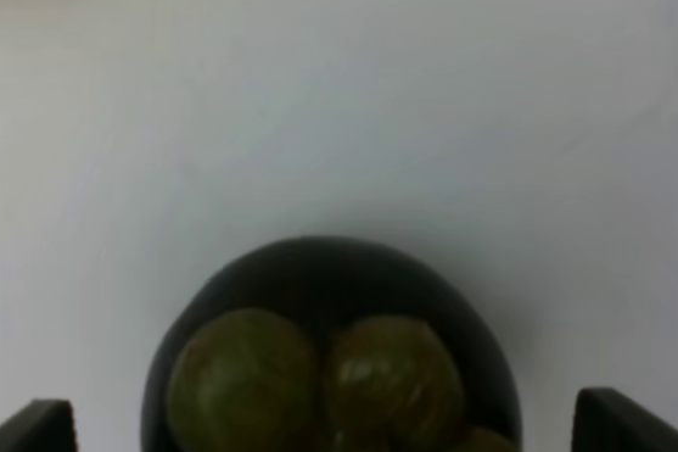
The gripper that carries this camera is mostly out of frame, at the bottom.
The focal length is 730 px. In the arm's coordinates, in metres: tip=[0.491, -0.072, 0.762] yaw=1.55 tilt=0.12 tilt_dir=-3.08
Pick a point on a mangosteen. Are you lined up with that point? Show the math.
Mangosteen: at (331, 375)
Where the gripper would land: (329, 434)
Error right in the picture ≈ 0.000 m
Error up in the picture ≈ 0.017 m
Picture right, in the arm's axes = (cos(yaw), sin(yaw)) = (cos(1.55), sin(1.55)) = (0.021, 1.000)
Picture up, in the arm's axes = (-sin(yaw), cos(yaw)) = (-1.000, 0.021)
Move = error right × picture right + error up × picture up = 0.000 × (0.021, 1.000) + 0.017 × (-1.000, 0.021) = (-0.017, 0.000) m
Goal = tip + move = (0.491, -0.072) + (-0.017, 0.000) = (0.474, -0.072) m
Distance to move = √((-0.017)² + 0.000²) = 0.017 m
Lined up (within 0.02 m)? 0.017 < 0.02, so yes
